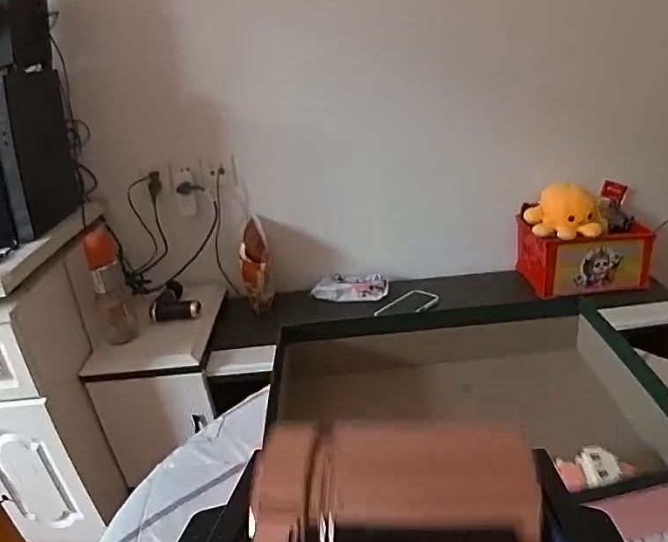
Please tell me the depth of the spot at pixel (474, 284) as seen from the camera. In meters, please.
1.370
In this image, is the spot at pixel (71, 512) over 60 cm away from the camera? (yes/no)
yes
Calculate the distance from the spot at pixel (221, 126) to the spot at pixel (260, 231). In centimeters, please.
28.4
